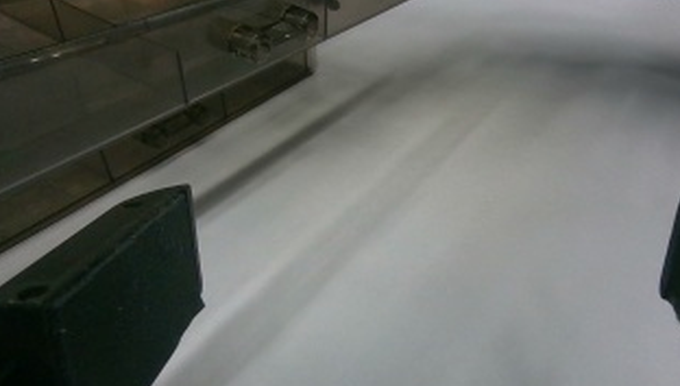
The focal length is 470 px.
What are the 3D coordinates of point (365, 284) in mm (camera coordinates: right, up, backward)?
(10, -35, -184)

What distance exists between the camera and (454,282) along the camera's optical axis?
184 millimetres

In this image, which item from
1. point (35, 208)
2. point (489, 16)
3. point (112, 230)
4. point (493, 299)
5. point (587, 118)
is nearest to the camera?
point (112, 230)

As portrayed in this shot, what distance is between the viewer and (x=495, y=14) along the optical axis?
16.53 inches

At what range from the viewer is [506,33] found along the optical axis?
383 mm

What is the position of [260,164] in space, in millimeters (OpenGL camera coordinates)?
(-40, 14, -245)

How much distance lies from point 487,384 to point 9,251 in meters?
0.189

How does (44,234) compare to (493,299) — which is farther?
(44,234)

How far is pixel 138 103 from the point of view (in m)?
0.142

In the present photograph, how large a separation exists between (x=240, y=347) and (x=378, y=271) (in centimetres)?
5.8

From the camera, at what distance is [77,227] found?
0.211m

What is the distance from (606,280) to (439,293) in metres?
0.070

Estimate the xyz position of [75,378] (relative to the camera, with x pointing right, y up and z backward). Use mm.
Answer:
(-34, -24, -65)

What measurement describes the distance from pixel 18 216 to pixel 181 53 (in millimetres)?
109

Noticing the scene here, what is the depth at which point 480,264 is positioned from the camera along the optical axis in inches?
7.51

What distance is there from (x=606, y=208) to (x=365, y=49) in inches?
8.40

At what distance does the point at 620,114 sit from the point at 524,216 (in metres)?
0.132

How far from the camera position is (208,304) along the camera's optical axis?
17.9cm

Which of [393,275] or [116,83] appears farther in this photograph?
[393,275]

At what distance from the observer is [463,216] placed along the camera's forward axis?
21.3 centimetres

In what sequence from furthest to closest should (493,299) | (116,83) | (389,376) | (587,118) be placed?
(587,118) > (493,299) > (389,376) > (116,83)

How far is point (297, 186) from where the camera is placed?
0.231m

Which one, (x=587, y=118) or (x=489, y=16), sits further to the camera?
(x=489, y=16)
